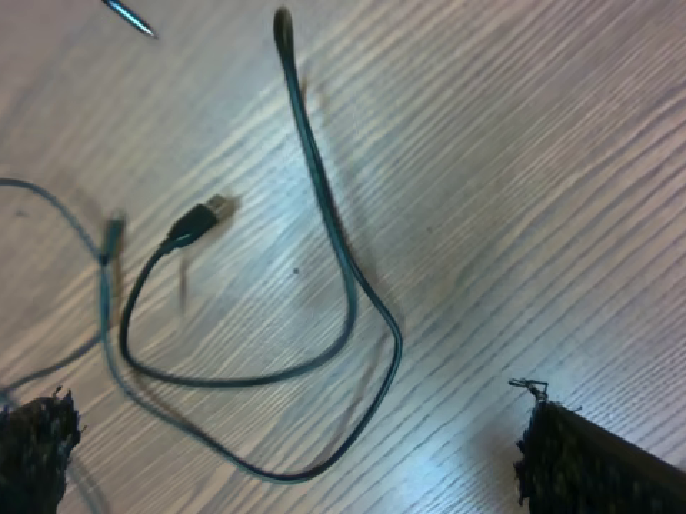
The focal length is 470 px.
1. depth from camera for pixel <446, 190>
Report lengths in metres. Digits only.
0.292
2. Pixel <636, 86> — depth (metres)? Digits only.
0.283
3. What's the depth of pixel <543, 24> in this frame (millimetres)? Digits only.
280
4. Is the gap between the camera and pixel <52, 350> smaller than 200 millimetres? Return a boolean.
false
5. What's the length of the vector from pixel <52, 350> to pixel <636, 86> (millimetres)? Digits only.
413
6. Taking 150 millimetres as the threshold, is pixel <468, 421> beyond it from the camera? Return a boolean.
true
